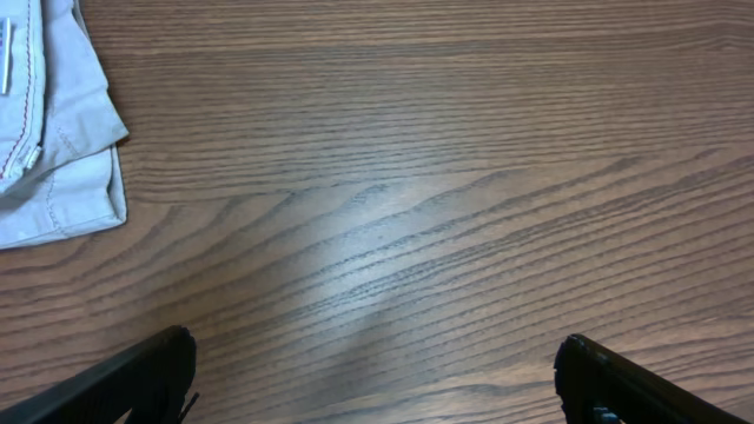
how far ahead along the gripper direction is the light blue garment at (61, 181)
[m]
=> approximately 0.105 metres
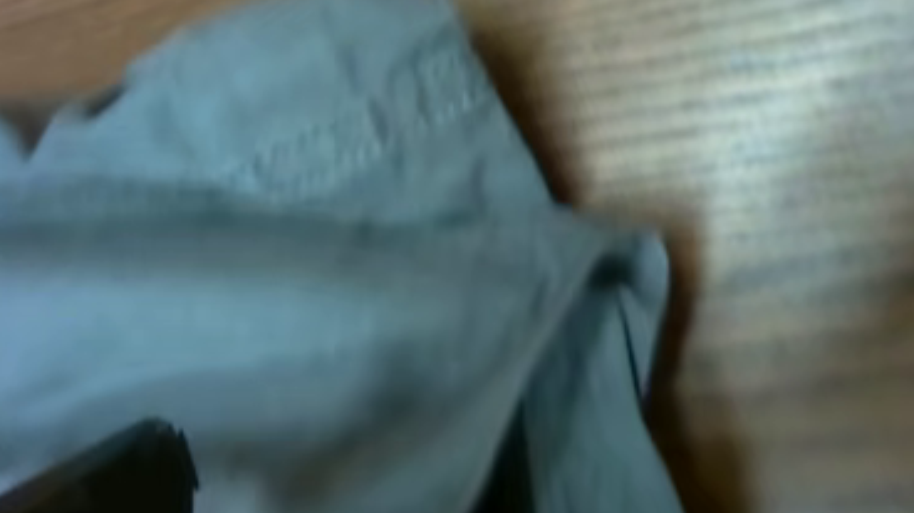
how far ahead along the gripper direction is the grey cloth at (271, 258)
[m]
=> approximately 0.069 metres
